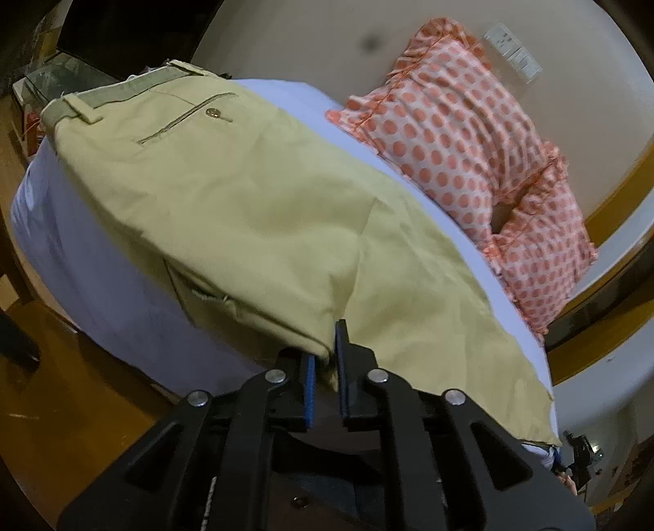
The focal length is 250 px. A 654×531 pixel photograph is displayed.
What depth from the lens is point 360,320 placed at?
0.494 ft

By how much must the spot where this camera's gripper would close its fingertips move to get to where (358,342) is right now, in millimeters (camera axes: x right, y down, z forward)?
(20, 9, 15)

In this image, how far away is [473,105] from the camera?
41.5cm

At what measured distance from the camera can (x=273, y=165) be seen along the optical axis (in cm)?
16.2

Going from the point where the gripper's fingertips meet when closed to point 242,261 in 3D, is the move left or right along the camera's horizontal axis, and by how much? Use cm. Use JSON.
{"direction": "left", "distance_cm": 3.5}

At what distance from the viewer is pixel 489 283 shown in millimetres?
453

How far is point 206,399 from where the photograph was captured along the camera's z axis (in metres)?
0.064

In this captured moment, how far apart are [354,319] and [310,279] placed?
0.045 meters

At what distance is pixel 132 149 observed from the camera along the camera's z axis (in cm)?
9.7

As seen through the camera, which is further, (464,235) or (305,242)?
(464,235)

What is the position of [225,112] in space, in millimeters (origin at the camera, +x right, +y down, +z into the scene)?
(-82, -127, 165)

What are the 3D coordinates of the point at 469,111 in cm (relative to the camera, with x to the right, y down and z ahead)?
(32.4, -35.5, 42.1)

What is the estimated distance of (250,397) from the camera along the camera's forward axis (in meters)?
0.066

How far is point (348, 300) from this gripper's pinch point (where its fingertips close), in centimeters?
2.7

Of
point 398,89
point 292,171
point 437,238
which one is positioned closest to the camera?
point 292,171

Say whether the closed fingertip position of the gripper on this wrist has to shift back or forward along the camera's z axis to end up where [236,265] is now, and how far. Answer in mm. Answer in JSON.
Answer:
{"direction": "back", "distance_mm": 33}

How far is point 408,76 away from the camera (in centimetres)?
42.5

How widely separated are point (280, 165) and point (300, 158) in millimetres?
26

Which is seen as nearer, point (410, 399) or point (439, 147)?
point (410, 399)

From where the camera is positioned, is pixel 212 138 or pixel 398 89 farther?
pixel 398 89

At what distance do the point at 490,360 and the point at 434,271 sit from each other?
5.73 inches

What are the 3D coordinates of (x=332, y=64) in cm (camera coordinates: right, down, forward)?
(1.7, -56.4, 53.1)

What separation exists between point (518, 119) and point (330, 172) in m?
0.606

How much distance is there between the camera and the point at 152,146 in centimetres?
10.9

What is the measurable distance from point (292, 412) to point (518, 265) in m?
0.705

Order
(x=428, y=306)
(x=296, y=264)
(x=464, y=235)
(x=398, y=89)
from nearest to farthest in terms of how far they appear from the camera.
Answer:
(x=296, y=264) → (x=428, y=306) → (x=398, y=89) → (x=464, y=235)

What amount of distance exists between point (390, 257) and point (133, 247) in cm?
18.2
